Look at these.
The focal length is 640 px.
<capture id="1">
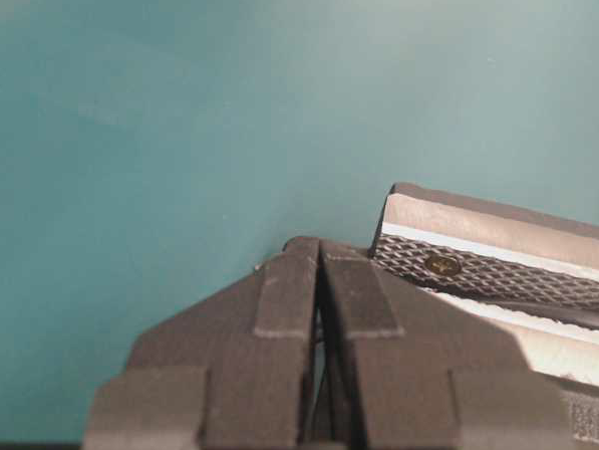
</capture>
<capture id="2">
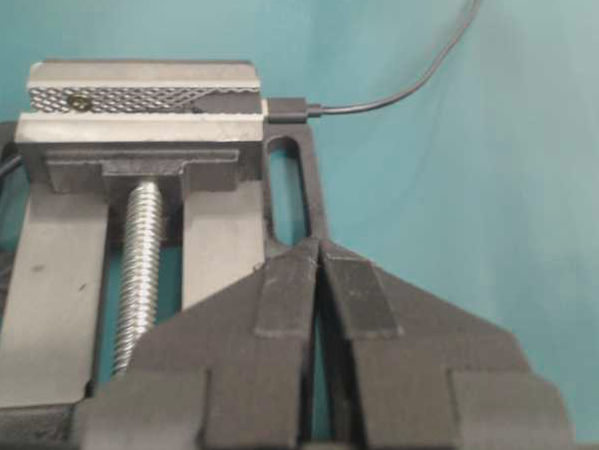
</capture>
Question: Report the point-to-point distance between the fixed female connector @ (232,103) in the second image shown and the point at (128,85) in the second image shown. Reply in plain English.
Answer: The Euclidean distance from the fixed female connector @ (232,103) in the second image shown to the point at (128,85) in the second image shown measures 0.047 m.

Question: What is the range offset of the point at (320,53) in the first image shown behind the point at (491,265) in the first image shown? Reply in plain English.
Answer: The depth gap between the point at (491,265) in the first image shown and the farther point at (320,53) in the first image shown is 0.134 m.

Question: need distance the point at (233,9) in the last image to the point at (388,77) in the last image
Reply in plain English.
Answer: Going straight from the point at (233,9) in the last image to the point at (388,77) in the last image covers 0.114 m.

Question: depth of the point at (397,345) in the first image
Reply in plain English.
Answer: Relative to the camera, the point at (397,345) in the first image sits at a depth of 0.089 m.

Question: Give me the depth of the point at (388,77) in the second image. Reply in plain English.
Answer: The camera depth at the point at (388,77) in the second image is 0.395 m.

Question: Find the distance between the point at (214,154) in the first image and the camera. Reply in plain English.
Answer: Measured from the camera, the point at (214,154) in the first image is 0.275 m away.

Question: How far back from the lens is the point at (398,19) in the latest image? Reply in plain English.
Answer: The point at (398,19) in the latest image is at a depth of 0.433 m.

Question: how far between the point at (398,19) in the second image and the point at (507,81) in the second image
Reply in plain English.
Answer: The point at (398,19) in the second image and the point at (507,81) in the second image are 0.085 m apart.

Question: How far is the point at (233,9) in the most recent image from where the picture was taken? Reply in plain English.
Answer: Along the camera's viewing axis, the point at (233,9) in the most recent image is 0.419 m out.

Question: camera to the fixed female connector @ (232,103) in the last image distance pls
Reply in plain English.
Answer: The fixed female connector @ (232,103) in the last image sits 0.289 m from the camera.

